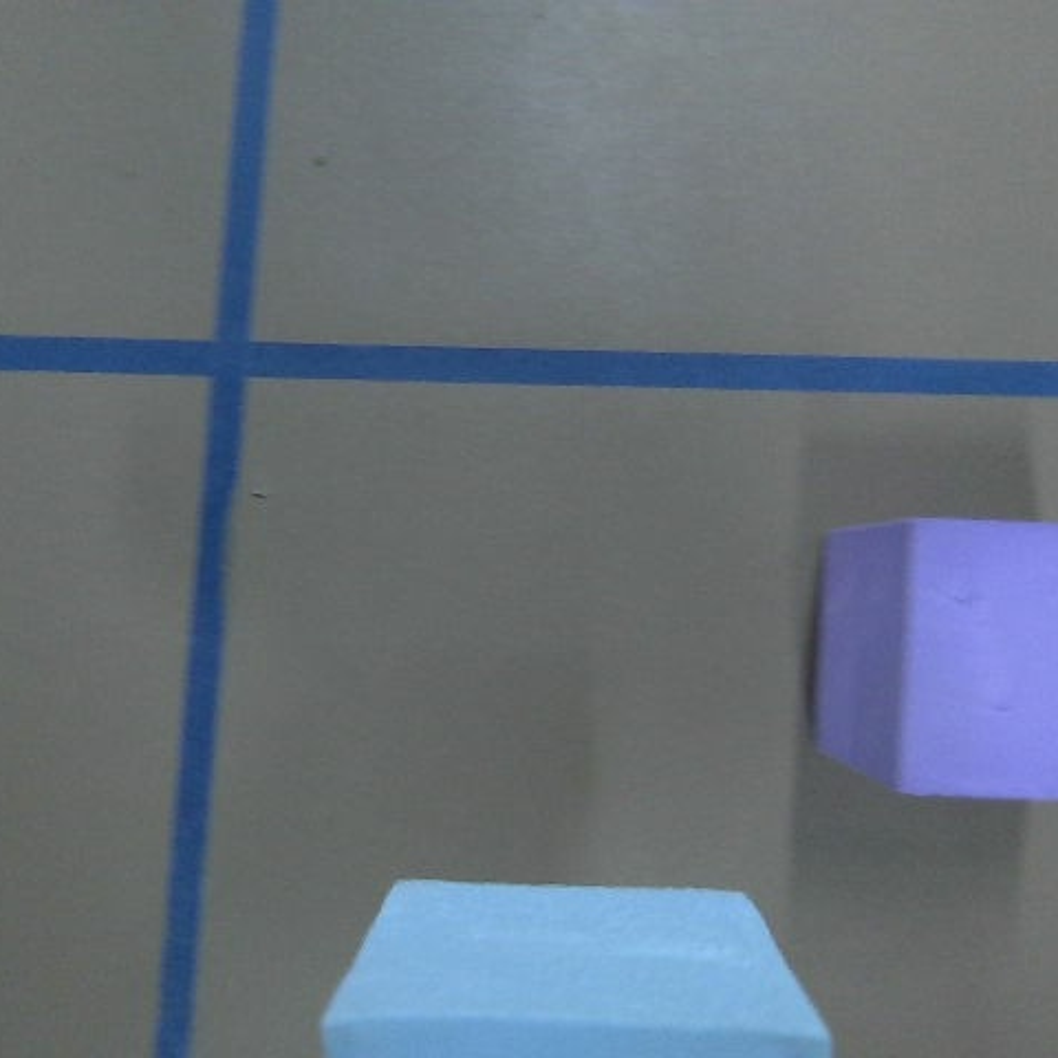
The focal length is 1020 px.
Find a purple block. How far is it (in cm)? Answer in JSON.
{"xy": [1003, 655], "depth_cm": 21.8}
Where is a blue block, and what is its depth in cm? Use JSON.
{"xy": [470, 970], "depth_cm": 13.3}
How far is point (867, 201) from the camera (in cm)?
28.4
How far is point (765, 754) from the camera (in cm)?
27.6
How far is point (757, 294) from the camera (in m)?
0.283
